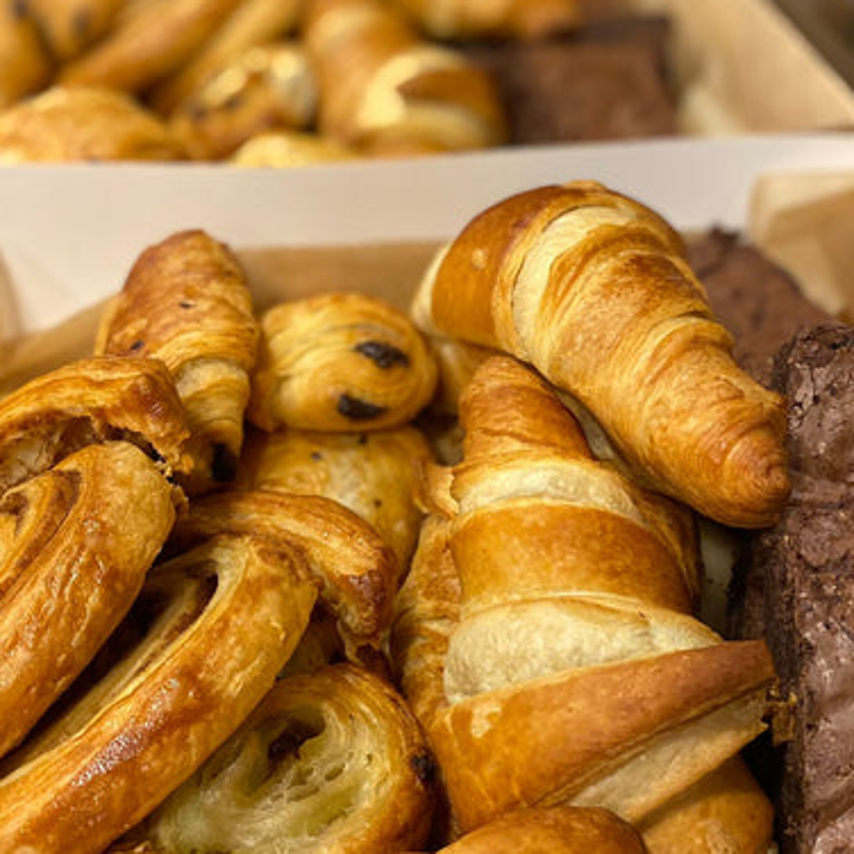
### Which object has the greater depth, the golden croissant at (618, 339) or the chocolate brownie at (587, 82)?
chocolate brownie

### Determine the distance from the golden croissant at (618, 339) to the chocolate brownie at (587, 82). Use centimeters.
22.7

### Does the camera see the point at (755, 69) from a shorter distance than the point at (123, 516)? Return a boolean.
False

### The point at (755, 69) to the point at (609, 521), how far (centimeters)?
27.2

